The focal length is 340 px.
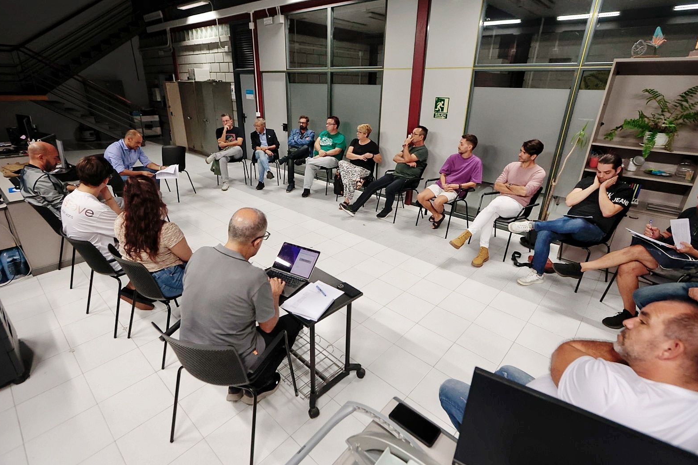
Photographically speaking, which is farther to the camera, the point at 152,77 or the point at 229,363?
the point at 152,77

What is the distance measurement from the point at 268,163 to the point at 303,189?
0.82 meters

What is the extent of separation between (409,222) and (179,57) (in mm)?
7843

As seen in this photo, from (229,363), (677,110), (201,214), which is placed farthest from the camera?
(201,214)

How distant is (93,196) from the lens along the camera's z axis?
8.51 ft

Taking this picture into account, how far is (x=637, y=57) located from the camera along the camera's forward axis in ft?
9.95

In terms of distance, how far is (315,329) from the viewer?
2.67 meters

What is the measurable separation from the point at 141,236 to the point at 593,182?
3852mm

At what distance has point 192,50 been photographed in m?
8.29

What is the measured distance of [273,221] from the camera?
15.4 feet

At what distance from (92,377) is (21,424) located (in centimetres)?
37

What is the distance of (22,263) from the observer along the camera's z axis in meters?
3.24

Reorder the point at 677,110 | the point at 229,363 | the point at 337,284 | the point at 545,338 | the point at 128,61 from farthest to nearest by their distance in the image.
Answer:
the point at 128,61 > the point at 677,110 > the point at 545,338 > the point at 337,284 > the point at 229,363

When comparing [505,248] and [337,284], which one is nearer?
[337,284]

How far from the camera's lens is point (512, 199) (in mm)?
3771

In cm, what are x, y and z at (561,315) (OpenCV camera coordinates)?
(183, 71, 294)

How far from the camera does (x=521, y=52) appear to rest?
3.91 meters

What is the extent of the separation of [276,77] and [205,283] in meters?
6.17

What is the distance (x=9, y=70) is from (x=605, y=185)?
1213 centimetres

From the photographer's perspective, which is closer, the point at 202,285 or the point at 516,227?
the point at 202,285

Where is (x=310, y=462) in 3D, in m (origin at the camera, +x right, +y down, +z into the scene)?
(-0.20, 1.17, 1.74)

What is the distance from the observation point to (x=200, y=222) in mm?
4570

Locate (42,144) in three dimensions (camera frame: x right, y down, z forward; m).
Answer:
(-2.80, -0.80, 3.09)
